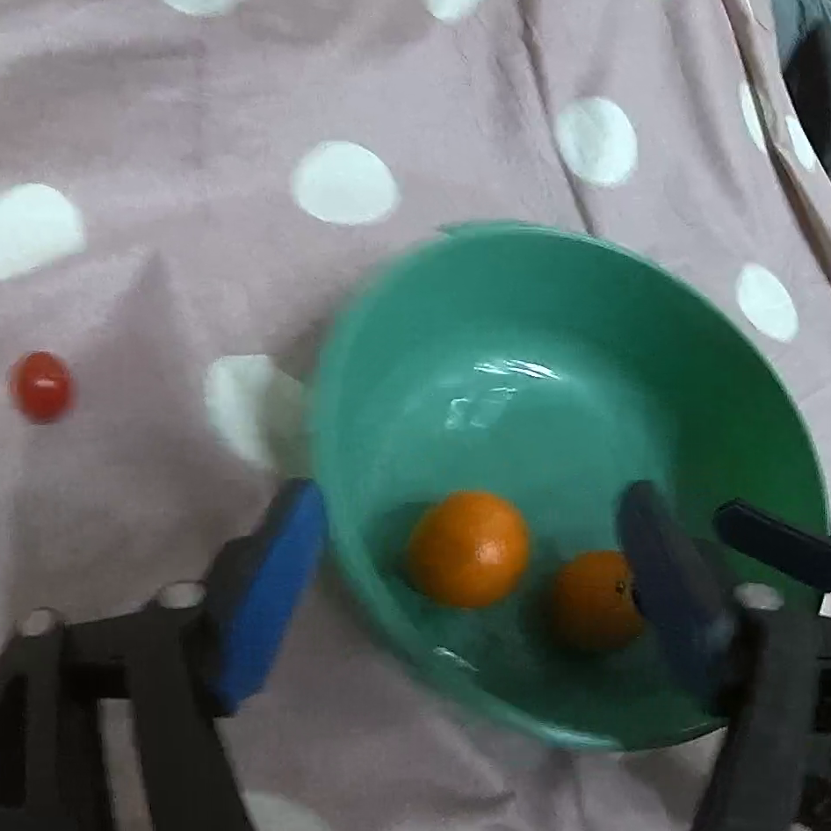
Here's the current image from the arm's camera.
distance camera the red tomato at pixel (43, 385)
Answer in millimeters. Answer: 172 mm
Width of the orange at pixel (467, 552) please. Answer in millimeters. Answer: 43 mm
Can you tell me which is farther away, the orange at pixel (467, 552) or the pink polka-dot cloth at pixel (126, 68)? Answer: the pink polka-dot cloth
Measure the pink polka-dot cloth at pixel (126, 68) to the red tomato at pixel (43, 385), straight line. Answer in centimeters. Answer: 17.1 cm
